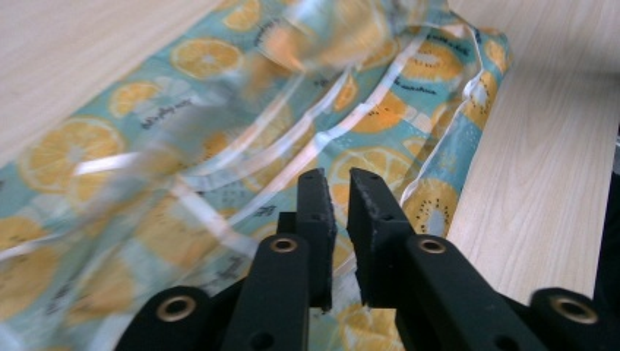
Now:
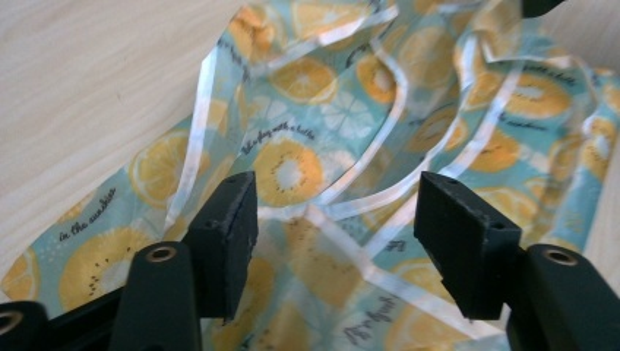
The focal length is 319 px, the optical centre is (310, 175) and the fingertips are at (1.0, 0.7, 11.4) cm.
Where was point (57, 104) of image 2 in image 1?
out of view
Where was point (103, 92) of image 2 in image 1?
out of view
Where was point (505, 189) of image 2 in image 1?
[381, 148]
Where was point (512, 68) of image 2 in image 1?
[417, 35]
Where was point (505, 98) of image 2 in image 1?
[402, 63]
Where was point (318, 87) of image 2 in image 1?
[224, 65]
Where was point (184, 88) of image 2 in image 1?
[87, 82]
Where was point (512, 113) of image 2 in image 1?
[407, 77]
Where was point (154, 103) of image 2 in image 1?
[54, 97]
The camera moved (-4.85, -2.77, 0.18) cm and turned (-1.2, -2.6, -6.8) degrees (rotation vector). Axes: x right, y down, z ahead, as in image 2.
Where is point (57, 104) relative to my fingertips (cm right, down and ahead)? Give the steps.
Match in image 1: out of view, so can't triangulate
Depth by eye ≈ 20.8 cm
Right of the camera ≈ -16.7 cm
Down from the camera ≈ -4.7 cm
From the fingertips = (right, down, depth) - fingertips = (-16.7, -4.7, 20.8) - (1.0, 0.7, 11.4) = (-17.7, -5.4, 9.4) cm
Between the fingers? no
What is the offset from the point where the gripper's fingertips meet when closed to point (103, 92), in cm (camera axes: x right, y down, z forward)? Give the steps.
Match in image 1: out of view, so can't triangulate
Depth by eye ≈ 21.7 cm
Right of the camera ≈ -14.3 cm
Down from the camera ≈ -5.7 cm
From the fingertips = (right, down, depth) - fingertips = (-14.3, -5.7, 21.7) - (1.0, 0.7, 11.4) = (-15.3, -6.4, 10.3) cm
Between the fingers? no
